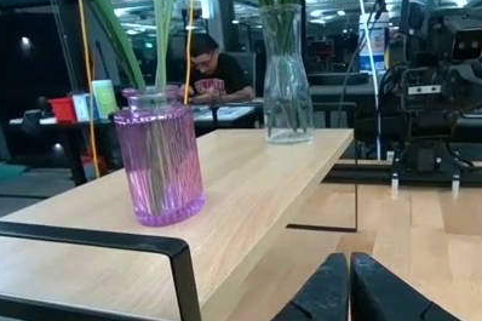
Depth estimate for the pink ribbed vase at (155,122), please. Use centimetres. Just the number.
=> 22.4
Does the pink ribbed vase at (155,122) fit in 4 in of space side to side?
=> Yes.
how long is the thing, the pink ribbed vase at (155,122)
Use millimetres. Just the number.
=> 82
